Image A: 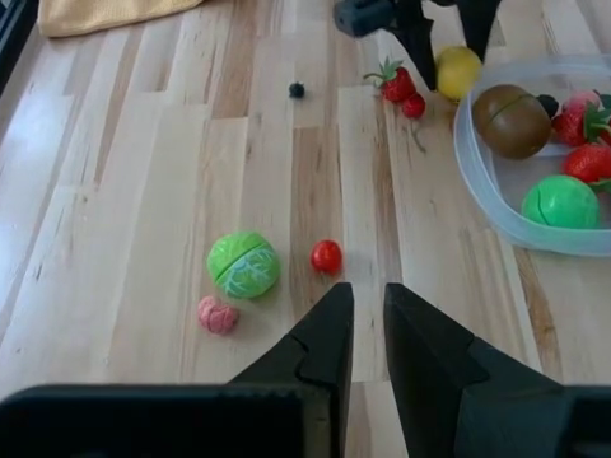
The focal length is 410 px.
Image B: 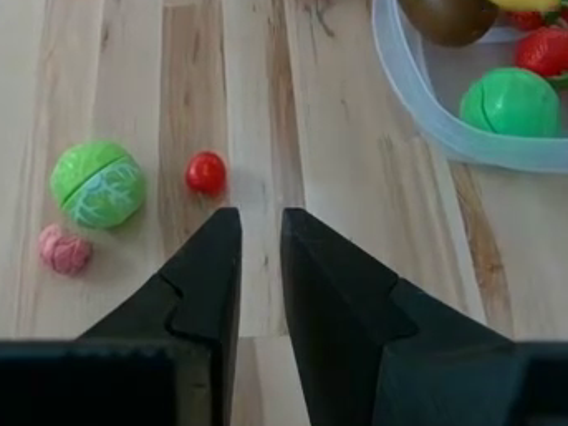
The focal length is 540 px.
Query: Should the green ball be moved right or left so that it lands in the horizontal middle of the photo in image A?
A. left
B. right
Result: A
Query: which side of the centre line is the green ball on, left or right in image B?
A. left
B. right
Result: A
